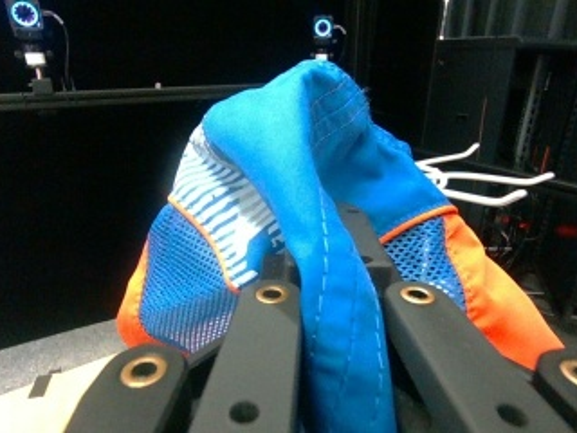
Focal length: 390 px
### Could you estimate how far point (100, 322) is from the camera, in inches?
60 inches.

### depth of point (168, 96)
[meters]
1.23 meters.

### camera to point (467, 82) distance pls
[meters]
1.60 meters.

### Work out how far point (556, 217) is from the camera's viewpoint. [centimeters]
177 centimeters.

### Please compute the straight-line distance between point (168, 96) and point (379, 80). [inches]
41 inches.

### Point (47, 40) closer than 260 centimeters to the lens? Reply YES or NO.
YES.

